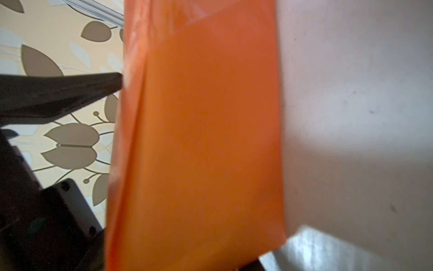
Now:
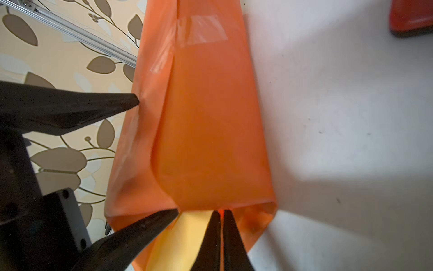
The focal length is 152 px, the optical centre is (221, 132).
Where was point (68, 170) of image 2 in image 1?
[84, 144]
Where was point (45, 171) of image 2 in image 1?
[62, 146]
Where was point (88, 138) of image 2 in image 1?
[97, 113]
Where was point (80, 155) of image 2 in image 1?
[91, 130]
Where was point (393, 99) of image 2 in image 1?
out of view
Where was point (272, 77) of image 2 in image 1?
[299, 32]
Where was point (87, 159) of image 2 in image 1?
[99, 133]
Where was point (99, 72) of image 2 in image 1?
[95, 41]
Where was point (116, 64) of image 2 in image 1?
[111, 30]
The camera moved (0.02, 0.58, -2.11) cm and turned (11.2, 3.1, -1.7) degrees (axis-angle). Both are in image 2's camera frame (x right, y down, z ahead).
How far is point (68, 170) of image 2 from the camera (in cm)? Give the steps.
In image 1: (84, 144)
Lens distortion: small
Without the rotation = (84, 144) rotated by (-11.2, -3.1, 1.7) degrees = (62, 172)
Disparity in x = 62 - 68 = -6 px, too small to triangulate
Depth by eye ~ 52.7 cm
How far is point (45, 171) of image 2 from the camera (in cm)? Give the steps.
In image 1: (62, 146)
Lens distortion: small
Without the rotation = (62, 146) rotated by (-11.2, -3.1, 1.7) degrees = (36, 173)
Disparity in x = 36 - 45 = -9 px, too small to triangulate
Depth by eye ~ 49.3 cm
